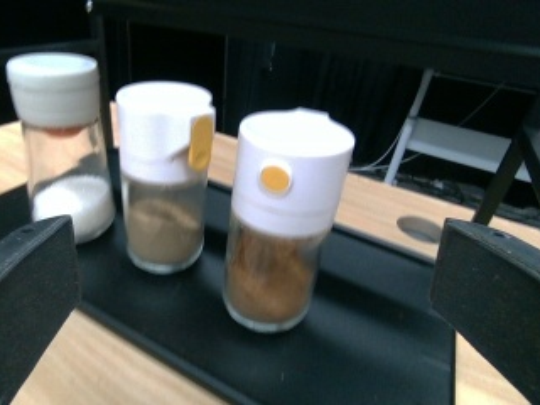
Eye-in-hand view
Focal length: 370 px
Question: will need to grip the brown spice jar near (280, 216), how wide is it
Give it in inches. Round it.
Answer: 2 inches

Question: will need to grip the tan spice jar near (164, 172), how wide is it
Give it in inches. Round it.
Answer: 2 inches

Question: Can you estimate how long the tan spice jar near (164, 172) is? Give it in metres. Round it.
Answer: 0.14 metres

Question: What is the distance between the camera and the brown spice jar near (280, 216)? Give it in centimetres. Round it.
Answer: 18 centimetres

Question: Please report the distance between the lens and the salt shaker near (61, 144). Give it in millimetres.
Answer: 252 millimetres

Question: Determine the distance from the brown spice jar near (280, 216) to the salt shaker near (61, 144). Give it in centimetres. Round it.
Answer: 16 centimetres

